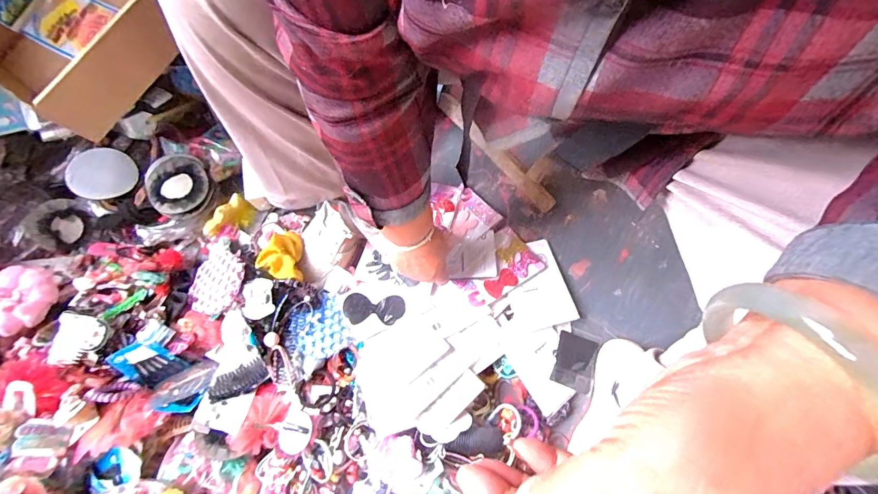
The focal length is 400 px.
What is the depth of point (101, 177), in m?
0.644
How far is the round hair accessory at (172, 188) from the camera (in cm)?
66.0
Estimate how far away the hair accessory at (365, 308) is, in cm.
60.7
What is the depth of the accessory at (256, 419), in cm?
56.2
